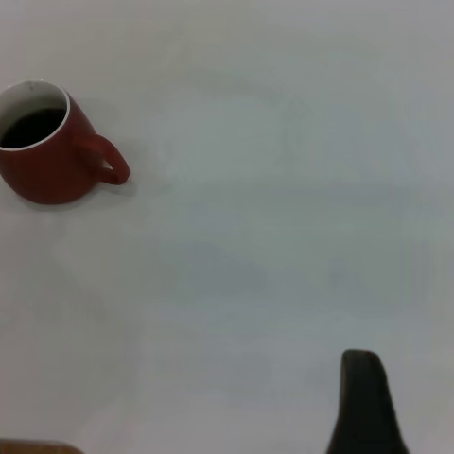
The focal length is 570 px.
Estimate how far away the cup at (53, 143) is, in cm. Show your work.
Actual size ≈ 9.5 cm
Edge pixels: (8, 183), (85, 116)
Size in pixels = √((85 − 8)² + (183 − 116)²) = 102 px
Depth = focal length × actual size ÷ size in pixels = 570 × 9.5 ÷ 102 = 53.1 cm
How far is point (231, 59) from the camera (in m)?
0.662
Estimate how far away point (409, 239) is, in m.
0.545
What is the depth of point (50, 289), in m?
0.528
